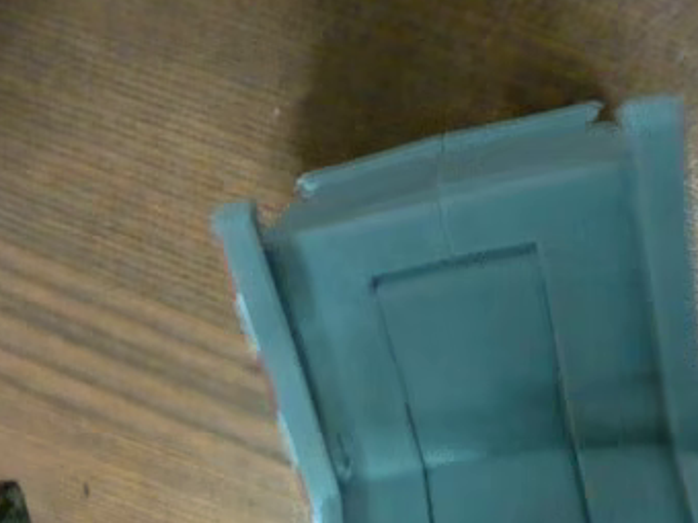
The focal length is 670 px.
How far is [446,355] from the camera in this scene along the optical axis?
77 millimetres

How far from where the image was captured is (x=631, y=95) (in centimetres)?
12.0

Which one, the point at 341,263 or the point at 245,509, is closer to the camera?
the point at 341,263

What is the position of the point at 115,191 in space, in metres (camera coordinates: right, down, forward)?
(-0.049, -0.015, 0.141)

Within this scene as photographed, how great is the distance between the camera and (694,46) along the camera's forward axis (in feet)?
0.38

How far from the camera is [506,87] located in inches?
4.82

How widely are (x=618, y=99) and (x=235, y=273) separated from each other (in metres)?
0.08

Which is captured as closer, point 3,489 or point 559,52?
point 3,489

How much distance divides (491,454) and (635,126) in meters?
0.04

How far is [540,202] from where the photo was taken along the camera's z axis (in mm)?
71

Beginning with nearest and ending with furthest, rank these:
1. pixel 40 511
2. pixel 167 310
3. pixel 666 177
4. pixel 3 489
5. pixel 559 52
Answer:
pixel 666 177, pixel 3 489, pixel 559 52, pixel 167 310, pixel 40 511

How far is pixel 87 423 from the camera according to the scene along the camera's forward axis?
0.528 ft

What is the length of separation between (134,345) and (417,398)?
0.09m

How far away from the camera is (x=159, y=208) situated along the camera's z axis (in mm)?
140

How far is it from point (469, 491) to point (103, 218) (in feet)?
0.33

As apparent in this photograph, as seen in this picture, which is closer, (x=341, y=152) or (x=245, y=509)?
(x=341, y=152)

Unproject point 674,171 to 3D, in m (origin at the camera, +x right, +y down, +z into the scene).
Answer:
(0.033, -0.009, 0.068)

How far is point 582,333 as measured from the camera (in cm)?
7.4

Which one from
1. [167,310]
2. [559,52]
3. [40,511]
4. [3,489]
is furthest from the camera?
[40,511]

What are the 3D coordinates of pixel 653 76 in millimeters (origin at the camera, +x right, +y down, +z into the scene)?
(54, -33, 118)

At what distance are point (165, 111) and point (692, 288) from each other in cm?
10.2

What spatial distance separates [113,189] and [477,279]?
9.4cm

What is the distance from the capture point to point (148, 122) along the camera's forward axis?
0.14 m
